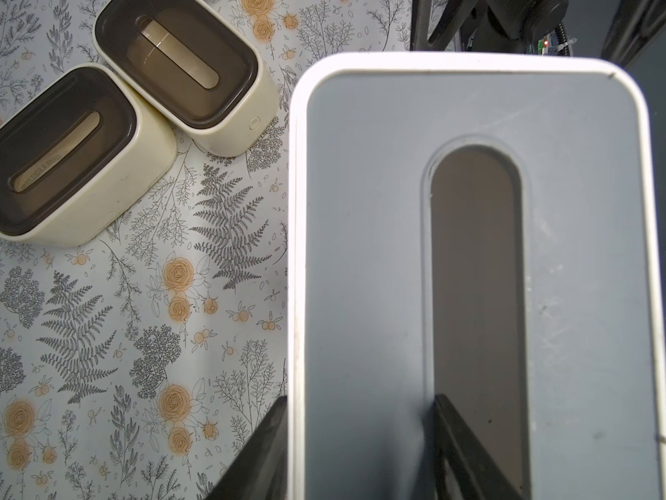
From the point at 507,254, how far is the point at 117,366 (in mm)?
453

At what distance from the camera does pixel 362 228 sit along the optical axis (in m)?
0.087

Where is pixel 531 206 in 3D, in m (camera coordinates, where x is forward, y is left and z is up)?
(0.084, -0.064, 0.013)

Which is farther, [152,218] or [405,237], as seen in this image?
[152,218]

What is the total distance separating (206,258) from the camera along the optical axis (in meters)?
0.374

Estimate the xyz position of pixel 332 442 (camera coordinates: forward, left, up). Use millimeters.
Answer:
(86, 0, -55)

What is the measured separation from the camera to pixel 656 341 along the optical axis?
80 millimetres

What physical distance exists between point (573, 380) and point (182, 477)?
0.429 meters

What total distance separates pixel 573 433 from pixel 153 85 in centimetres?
42.7

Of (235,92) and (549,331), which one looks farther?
(235,92)

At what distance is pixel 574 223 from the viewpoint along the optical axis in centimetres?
8.3

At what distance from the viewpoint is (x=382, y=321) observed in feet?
0.284

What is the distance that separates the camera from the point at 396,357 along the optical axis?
0.086m

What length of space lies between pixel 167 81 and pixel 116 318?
0.907 feet

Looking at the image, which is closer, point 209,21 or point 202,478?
point 209,21

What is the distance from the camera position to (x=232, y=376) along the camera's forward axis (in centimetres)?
35.6

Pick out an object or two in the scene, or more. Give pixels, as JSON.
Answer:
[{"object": "grey slotted lid", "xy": [473, 260]}]

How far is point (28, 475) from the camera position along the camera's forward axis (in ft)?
1.238
